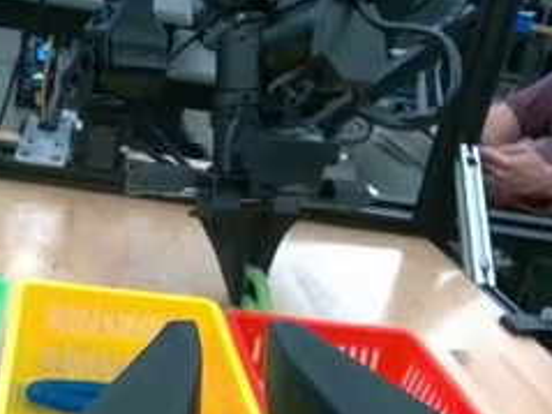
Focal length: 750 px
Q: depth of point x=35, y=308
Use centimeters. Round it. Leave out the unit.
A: 39
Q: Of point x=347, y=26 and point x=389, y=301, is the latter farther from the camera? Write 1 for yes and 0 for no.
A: 1
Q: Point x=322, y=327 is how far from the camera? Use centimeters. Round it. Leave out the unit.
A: 44
